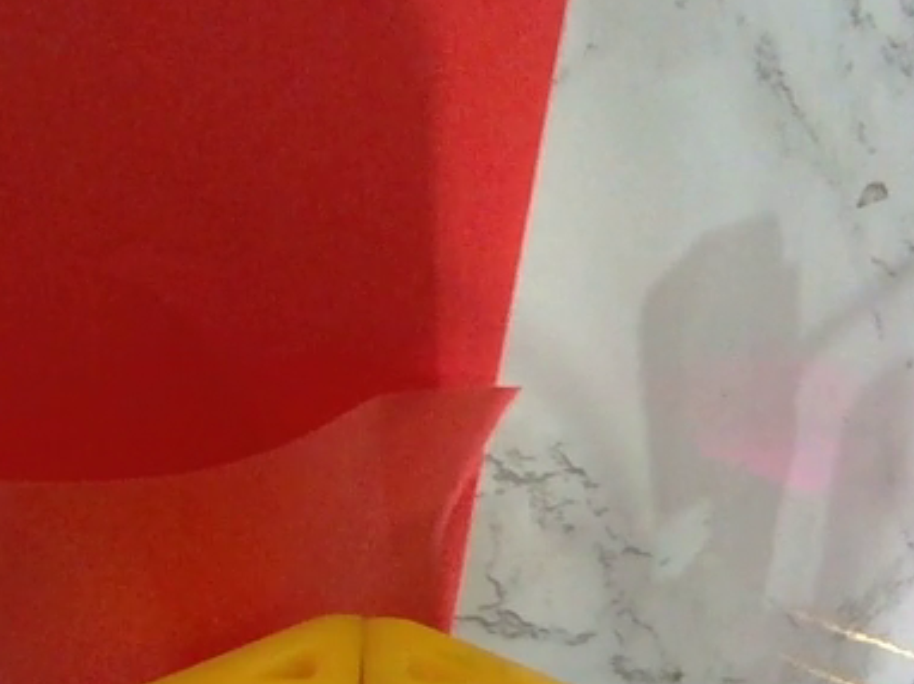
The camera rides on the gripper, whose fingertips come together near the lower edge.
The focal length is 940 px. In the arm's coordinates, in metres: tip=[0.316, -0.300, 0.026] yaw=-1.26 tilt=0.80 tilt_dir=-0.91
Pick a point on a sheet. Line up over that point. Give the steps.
Sheet: pixel (142, 548)
Where the gripper would land: (302, 631)
Offset right in the picture ≈ -0.018 m
Offset up in the picture ≈ 0.014 m
Picture right, in the arm's axes = (cos(yaw), sin(yaw)) = (cos(-1.26), sin(-1.26)) = (0.306, -0.952)
Picture up, in the arm's axes = (-sin(yaw), cos(yaw)) = (0.952, 0.306)
Move = offset right * picture right + offset up * picture up = -0.018 * (0.306, -0.952) + 0.014 * (0.952, 0.306) = (0.008, 0.021) m
Goal = tip + move = (0.316, -0.300) + (0.008, 0.021) = (0.324, -0.279) m
Length of the move = sqrt(0.008^2 + 0.021^2) = 0.022 m
Lined up to begin with (within 0.02 m)? 0.022 >= 0.02, so no
